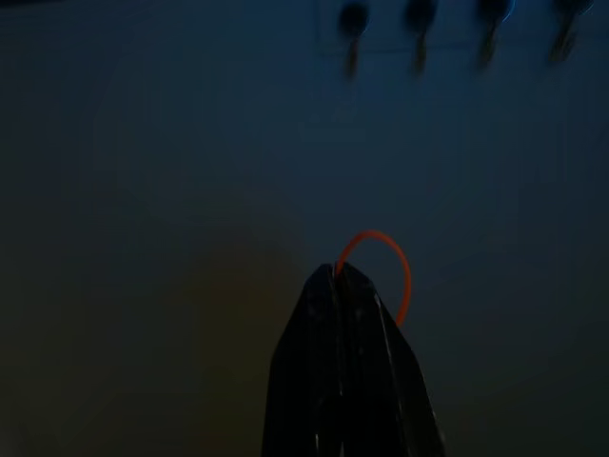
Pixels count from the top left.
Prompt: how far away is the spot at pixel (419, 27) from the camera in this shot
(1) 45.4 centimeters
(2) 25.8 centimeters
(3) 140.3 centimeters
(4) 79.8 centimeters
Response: (2) 25.8 centimeters

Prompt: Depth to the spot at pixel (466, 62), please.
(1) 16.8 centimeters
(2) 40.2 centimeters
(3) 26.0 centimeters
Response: (3) 26.0 centimeters

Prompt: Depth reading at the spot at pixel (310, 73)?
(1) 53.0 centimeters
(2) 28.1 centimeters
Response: (2) 28.1 centimeters

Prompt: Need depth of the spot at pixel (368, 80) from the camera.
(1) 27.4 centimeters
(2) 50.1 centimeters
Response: (1) 27.4 centimeters

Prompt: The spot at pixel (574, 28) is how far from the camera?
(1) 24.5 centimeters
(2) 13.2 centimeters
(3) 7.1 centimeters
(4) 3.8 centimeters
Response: (1) 24.5 centimeters

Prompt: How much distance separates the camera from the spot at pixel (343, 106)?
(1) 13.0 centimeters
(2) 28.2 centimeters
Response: (2) 28.2 centimeters

